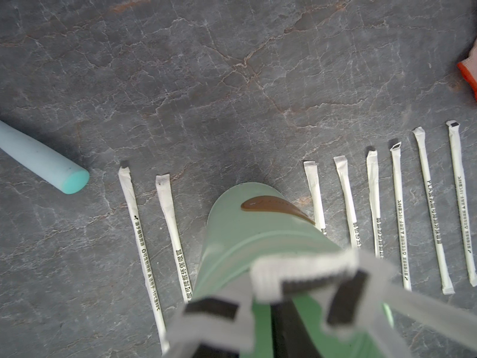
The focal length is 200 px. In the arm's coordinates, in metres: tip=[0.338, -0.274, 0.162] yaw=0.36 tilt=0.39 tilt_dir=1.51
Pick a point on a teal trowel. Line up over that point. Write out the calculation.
Teal trowel: at (67, 177)
Spot straight below the gripper: (232, 207)
Gap right in the picture ≈ -0.148 m
Gap up in the picture ≈ 0.042 m
Picture right, in the arm's axes = (cos(yaw), sin(yaw)) = (cos(0.36), sin(0.36)) = (0.936, 0.352)
Picture up, in the arm's axes = (-sin(yaw), cos(yaw)) = (-0.352, 0.936)
Move = gap right × picture right + gap up × picture up = -0.148 × (0.936, 0.352) + 0.042 × (-0.352, 0.936) = (-0.153, -0.013) m
New position = tip + move = (0.338, -0.274) + (-0.153, -0.013) = (0.185, -0.287) m
Distance to move = √((-0.153)² + (-0.013)²) = 0.154 m
Already lined up (within 0.02 m)? 0.154 ≥ 0.02, so no
